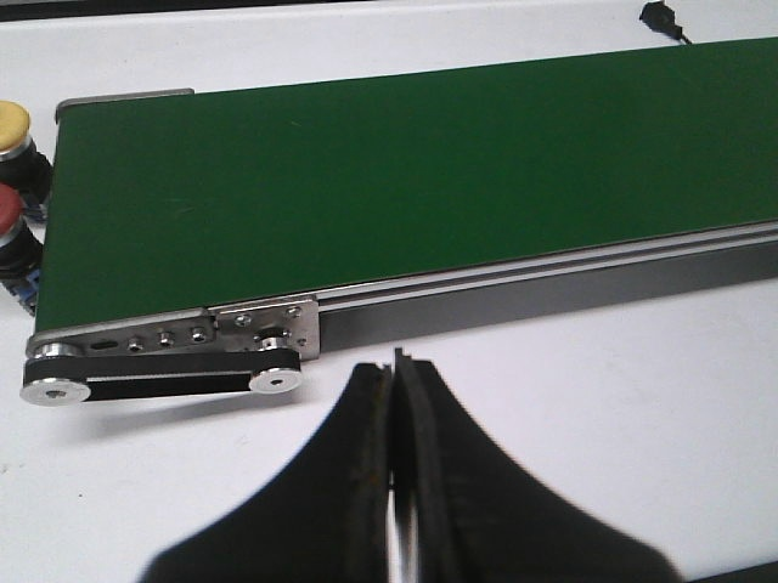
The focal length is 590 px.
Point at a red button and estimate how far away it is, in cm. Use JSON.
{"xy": [9, 197], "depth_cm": 30.6}
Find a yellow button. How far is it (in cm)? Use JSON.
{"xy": [15, 118], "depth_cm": 33.8}
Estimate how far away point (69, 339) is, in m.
0.272
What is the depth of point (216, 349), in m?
0.305
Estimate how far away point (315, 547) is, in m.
0.061
